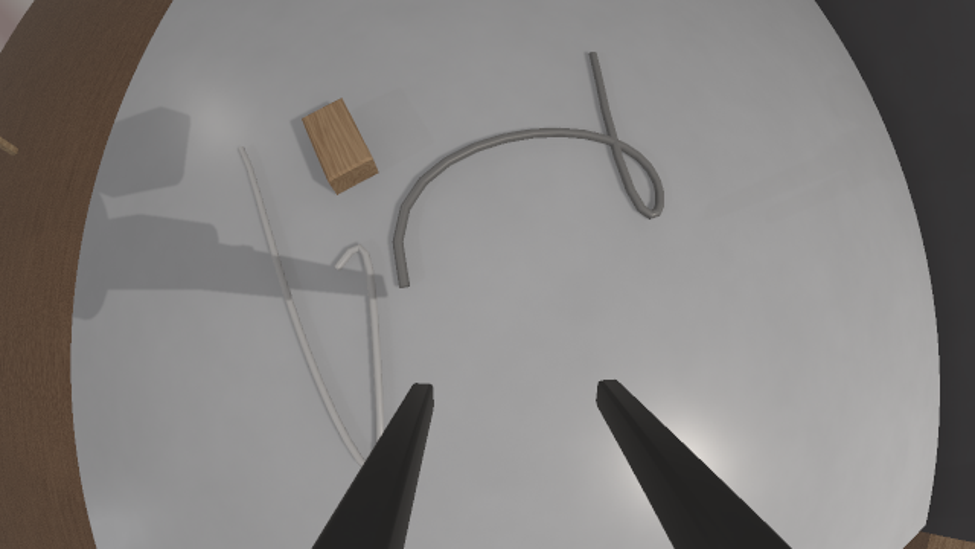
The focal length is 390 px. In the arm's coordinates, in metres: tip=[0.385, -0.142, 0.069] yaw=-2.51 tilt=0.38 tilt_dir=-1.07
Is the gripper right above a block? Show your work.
Block: at (338, 147)
Going straight down, the gripper lands at: (490, 379)
Offset right in the image ≈ -0.086 m
Offset up in the image ≈ 0.125 m
Image right, in the arm's axes = (cos(yaw), sin(yaw)) = (cos(-2.51), sin(-2.51)) = (-0.807, -0.590)
Image up, in the arm's axes = (-sin(yaw), cos(yaw)) = (0.590, -0.807)
Move = offset right × image right + offset up × image up = -0.086 × (-0.807, -0.590) + 0.125 × (0.590, -0.807) = (0.143, -0.050) m
New position = tip + move = (0.385, -0.142) + (0.143, -0.050) = (0.528, -0.192) m
Length of the move = √(0.143² + (-0.050)²) = 0.151 m
Lined up (within 0.02 m)? 0.151 ≥ 0.02, so no
